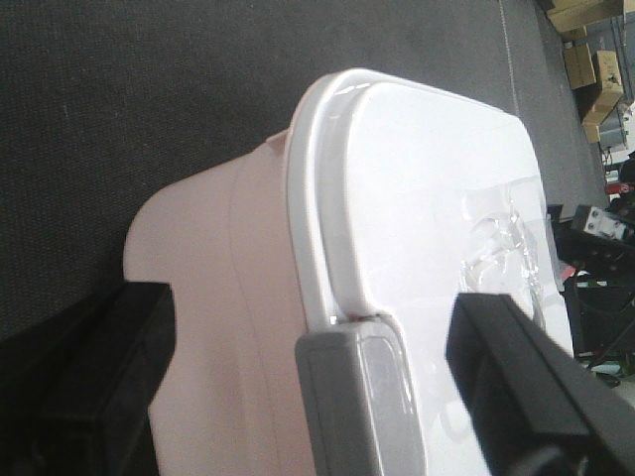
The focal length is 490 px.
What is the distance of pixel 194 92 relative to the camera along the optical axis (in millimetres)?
313

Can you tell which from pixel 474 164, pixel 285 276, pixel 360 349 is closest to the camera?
pixel 360 349

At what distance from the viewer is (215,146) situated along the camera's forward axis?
12.46 inches

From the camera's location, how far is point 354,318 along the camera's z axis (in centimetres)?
15.3

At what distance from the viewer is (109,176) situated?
0.834 ft

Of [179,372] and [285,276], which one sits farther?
[179,372]

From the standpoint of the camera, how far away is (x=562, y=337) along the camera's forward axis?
33.9 cm

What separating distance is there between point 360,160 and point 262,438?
0.108m

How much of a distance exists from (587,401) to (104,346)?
80mm

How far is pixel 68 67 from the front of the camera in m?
0.249

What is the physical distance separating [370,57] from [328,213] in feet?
1.402

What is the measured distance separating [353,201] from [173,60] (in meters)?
0.201

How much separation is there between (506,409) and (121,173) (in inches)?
8.98

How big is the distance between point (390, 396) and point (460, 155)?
0.133 meters

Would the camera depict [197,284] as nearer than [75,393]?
No

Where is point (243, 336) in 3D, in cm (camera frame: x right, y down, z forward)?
(-2.4, 4.6, 18.6)

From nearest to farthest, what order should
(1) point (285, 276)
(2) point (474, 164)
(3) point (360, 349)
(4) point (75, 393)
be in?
(4) point (75, 393), (3) point (360, 349), (1) point (285, 276), (2) point (474, 164)

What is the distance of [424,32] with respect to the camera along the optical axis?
68.6 cm

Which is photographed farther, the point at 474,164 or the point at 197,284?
the point at 474,164

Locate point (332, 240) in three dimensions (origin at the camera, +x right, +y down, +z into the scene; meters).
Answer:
(0.008, 0.008, 0.152)

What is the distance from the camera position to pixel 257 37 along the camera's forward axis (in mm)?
377

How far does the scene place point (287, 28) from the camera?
41.3cm

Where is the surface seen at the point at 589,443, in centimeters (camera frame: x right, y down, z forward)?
(4.0, 3.2, 6.8)
